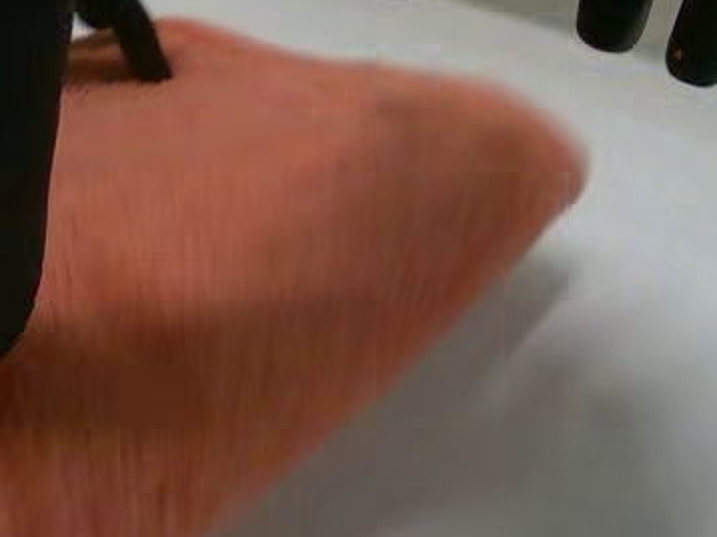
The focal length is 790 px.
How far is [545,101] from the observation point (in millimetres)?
506

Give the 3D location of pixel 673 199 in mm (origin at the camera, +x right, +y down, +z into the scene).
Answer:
(152, -33, 378)

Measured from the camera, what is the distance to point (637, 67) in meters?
0.607

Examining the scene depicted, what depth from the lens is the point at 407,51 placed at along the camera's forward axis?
1.931 feet

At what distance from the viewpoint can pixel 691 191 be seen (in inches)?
15.42

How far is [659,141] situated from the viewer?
0.454 m

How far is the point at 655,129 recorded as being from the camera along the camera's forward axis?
0.476 m

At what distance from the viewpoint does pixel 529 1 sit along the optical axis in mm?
697

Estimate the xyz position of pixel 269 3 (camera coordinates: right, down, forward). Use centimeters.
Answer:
(-7.6, -22.6, 67.1)

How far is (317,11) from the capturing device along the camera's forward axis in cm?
66.1

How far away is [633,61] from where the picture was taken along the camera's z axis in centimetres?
62.1
